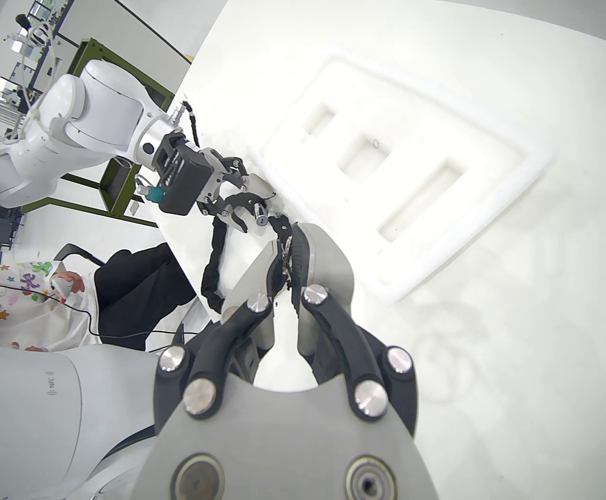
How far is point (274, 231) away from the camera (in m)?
0.336

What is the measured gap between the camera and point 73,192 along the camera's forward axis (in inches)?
94.40

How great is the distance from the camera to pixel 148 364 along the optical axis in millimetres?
457

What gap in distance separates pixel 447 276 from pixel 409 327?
71 mm

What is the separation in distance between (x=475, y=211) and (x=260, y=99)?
40.8 cm

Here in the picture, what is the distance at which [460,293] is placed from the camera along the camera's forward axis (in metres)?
0.226

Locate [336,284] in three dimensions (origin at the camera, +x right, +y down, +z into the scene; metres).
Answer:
(0.018, 0.019, 0.097)

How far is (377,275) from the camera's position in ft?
0.779

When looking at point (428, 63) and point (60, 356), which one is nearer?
point (428, 63)

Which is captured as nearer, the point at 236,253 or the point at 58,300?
the point at 236,253

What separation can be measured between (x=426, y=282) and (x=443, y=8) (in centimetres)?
35.7

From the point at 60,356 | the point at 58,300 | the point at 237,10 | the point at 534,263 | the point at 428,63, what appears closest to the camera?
the point at 534,263

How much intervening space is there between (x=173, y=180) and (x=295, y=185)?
0.152 meters

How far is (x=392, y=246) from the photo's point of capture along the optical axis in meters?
0.236

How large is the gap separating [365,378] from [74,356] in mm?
518

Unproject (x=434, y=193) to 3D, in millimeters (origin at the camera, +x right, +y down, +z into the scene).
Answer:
(141, -47, 222)

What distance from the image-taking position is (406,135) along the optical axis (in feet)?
0.794

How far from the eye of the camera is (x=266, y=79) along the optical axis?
42.3 cm

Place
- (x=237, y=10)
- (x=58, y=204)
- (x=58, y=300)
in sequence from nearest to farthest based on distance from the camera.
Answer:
(x=237, y=10) → (x=58, y=300) → (x=58, y=204)

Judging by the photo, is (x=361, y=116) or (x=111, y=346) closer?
(x=361, y=116)

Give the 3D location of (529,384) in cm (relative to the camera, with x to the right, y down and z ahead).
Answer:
(21.9, 13.5, 18.4)

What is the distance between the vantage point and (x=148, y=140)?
281 millimetres

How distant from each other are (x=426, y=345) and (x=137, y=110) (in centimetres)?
44.3
